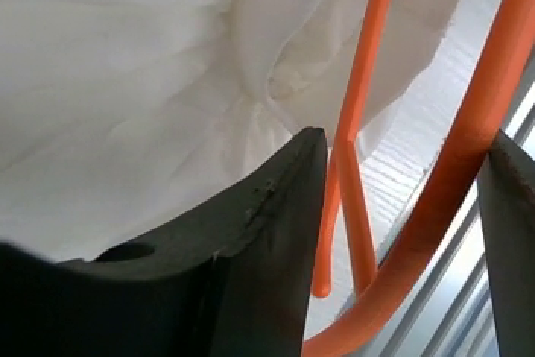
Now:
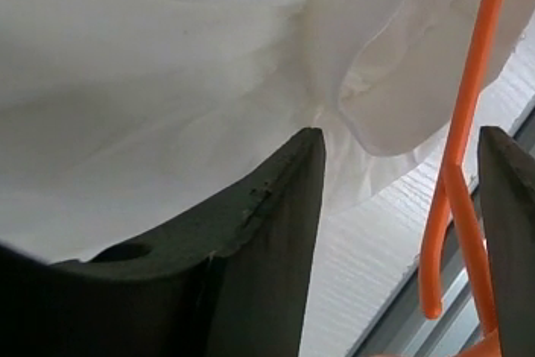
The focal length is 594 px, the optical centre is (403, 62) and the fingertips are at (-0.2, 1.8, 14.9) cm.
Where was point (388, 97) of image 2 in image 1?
[325, 92]
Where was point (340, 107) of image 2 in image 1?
[271, 102]
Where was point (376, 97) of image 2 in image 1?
[313, 93]
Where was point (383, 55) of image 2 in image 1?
[319, 51]
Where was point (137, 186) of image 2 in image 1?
[67, 190]
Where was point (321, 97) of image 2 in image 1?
[255, 95]
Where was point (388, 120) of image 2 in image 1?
[325, 114]
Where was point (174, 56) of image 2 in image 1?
[96, 60]
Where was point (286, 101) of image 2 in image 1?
[219, 99]
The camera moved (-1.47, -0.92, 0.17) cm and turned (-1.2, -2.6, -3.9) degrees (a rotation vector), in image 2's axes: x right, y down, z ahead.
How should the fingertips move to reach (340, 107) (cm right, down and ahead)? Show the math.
Match in image 1: (271, 102)
Lens distortion: small
Without the rotation = (271, 102) rotated by (1.2, 2.6, 3.9) degrees = (297, 81)
Shift in x = 297 - 340 = -43 px
Pixels from centre = 297 - 403 = -106 px
Depth = (focal length × move right - pixels from centre × move ahead) / shift = (594 × (-1.47) - (-106) × 0.17) / (-43) = (-873.18 - (-18.02)) / (-43) = -855.16 / (-43) = 19.9 cm
Right of the camera = (x - centre x) × depth / focal length = (340 - 403) × 19.9 / 594 = -2.1 cm
Down from the camera = (y - centre y) × depth / focal length = (107 - 62) × 19.9 / 594 = 1.5 cm
Offset = (right, down, depth) - fingertips = (-2.1, 1.5, 19.9) - (-0.2, 1.8, 14.9) = (-1.9, -0.3, 5.0) cm
Between the fingers? no
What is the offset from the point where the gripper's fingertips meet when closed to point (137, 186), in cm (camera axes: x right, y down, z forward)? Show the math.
Match in image 1: (67, 190)
Lens distortion: small
Without the rotation = (67, 190) rotated by (1.2, 2.6, 3.9) degrees = (96, 153)
Shift in x = 96 - 137 = -41 px
Pixels from centre = 96 - 403 = -307 px
Depth = (focal length × move right - pixels from centre × move ahead) / shift = (594 × (-1.47) - (-307) × 0.17) / (-41) = (-873.18 - (-52.19)) / (-41) = -820.99 / (-41) = 20.0 cm
Right of the camera = (x - centre x) × depth / focal length = (137 - 403) × 20.0 / 594 = -9.0 cm
Down from the camera = (y - centre y) × depth / focal length = (186 - 62) × 20.0 / 594 = 4.2 cm
Offset = (right, down, depth) - fingertips = (-9.0, 4.2, 20.0) - (-0.2, 1.8, 14.9) = (-8.8, 2.4, 5.1) cm
Between the fingers? no
